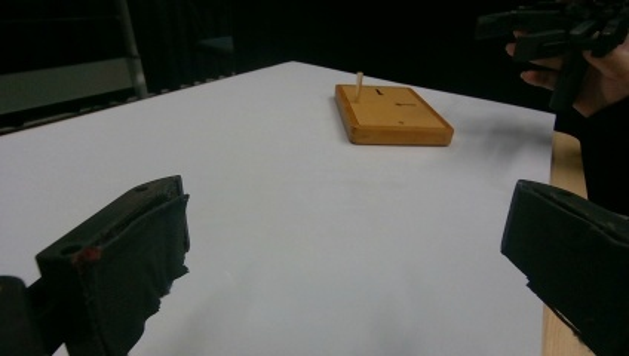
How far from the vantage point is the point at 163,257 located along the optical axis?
75 mm

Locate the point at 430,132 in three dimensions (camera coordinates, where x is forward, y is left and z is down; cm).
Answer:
(36.4, -13.4, -5.1)

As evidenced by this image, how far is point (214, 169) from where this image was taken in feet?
0.996

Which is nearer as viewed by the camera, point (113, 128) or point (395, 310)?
point (395, 310)

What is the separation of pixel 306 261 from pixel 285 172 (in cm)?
11.6

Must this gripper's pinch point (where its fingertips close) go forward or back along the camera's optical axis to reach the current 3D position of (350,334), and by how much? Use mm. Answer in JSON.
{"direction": "forward", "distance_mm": 54}

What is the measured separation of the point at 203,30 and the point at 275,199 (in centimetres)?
189.0

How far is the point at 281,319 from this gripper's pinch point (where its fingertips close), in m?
0.096

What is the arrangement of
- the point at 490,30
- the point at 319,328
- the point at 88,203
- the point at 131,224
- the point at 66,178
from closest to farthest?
the point at 131,224, the point at 319,328, the point at 88,203, the point at 66,178, the point at 490,30

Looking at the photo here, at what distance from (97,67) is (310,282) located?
162.6 cm

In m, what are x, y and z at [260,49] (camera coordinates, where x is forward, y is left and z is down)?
(1.035, 0.170, -0.413)

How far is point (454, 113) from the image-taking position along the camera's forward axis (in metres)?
0.476

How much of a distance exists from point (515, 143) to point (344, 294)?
1.085 ft

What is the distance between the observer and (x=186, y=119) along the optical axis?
409mm

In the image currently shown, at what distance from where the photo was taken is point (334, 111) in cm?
45.8

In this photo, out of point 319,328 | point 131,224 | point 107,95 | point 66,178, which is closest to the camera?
point 131,224

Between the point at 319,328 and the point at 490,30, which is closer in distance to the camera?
the point at 319,328

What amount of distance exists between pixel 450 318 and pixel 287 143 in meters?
0.243

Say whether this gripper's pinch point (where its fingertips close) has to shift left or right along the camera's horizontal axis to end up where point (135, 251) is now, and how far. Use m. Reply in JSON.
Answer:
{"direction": "left", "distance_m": 0.047}

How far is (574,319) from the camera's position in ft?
0.232

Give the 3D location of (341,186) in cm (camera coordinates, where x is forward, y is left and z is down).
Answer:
(29.1, -2.6, 0.8)

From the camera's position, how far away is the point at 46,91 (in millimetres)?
1366

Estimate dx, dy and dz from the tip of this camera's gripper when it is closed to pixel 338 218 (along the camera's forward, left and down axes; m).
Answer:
(0.138, -0.009, 0.025)

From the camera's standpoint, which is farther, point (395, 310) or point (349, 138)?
point (349, 138)

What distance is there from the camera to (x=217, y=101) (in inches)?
18.70

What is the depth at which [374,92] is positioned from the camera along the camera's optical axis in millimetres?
468

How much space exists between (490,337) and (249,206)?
0.180 metres
